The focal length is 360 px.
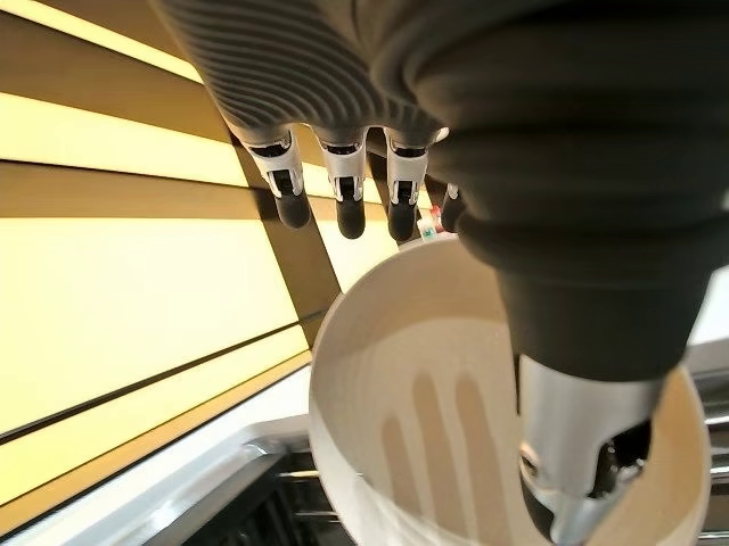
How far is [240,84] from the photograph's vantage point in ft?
0.267

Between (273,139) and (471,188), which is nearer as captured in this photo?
(471,188)

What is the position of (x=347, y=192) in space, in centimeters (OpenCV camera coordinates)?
(-1.2, -5.0, 17.5)

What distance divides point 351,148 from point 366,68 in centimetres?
7.5

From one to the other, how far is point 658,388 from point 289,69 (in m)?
0.093

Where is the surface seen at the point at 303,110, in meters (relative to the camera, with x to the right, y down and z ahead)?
(-0.017, -0.046, 0.090)

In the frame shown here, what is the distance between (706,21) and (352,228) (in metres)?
0.157

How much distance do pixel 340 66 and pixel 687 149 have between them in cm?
6.1

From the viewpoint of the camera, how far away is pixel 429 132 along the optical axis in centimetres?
11.4

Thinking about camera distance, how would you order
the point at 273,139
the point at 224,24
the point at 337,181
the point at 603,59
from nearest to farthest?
the point at 603,59
the point at 224,24
the point at 273,139
the point at 337,181

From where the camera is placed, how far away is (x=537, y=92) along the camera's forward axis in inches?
1.87

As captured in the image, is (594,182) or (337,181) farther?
(337,181)

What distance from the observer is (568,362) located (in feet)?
0.207

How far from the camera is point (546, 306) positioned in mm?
61

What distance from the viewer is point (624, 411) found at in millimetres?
64

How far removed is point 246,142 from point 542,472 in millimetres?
127

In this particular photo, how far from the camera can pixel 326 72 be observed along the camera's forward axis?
7.4cm

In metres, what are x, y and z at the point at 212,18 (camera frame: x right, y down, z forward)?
(-0.029, -0.049, 0.064)

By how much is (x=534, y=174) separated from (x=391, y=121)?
5.3 centimetres

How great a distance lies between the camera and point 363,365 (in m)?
0.244

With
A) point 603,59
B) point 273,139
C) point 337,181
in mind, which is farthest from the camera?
point 337,181

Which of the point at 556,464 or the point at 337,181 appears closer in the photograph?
the point at 556,464

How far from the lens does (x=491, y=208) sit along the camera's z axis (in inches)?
2.34
